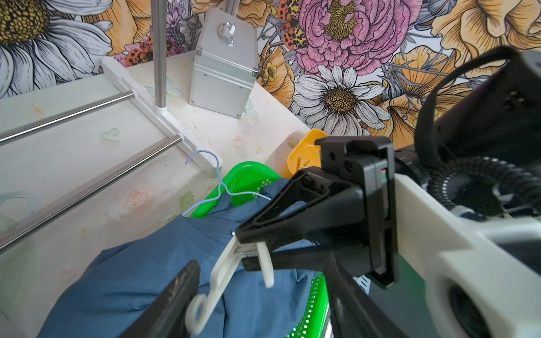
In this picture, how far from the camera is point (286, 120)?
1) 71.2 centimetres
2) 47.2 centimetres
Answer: 1
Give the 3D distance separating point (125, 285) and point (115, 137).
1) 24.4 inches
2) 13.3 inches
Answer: 2
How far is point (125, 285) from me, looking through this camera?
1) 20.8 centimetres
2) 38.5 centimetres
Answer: 1
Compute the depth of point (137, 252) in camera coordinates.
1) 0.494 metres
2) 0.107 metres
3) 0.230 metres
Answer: 3
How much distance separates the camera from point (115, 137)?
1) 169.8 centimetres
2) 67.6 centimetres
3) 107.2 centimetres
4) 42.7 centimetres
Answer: 4
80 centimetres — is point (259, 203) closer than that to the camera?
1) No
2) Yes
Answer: 2
